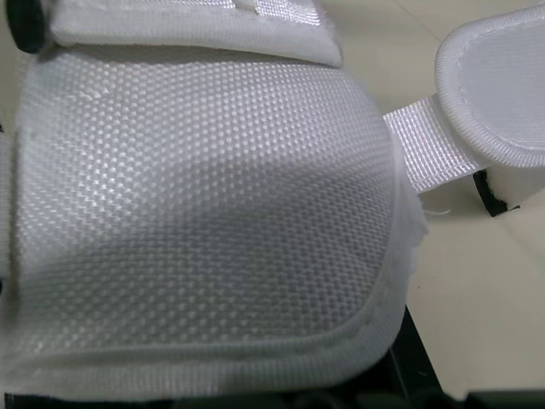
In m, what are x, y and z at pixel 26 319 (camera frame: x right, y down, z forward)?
(-0.056, 0.026, 0.079)

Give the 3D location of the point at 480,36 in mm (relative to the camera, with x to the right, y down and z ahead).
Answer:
(51, -41, 84)

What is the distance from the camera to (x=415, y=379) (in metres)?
0.071

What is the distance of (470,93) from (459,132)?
1.1 centimetres

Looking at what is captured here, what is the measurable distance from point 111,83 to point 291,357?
0.227ft

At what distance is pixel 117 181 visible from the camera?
0.220ft

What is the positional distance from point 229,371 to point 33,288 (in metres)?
0.048

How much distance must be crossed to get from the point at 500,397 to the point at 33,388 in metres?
0.090

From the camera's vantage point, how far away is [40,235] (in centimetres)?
7.2

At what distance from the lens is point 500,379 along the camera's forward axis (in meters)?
0.100

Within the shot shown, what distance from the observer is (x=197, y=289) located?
3.13 inches

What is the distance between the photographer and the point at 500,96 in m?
0.082

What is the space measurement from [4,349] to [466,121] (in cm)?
11.8

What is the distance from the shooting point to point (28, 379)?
7.7 centimetres

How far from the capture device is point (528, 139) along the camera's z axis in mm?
80

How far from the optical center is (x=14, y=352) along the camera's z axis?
0.078 metres

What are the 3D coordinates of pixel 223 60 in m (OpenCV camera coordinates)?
(-0.010, -0.030, 0.072)
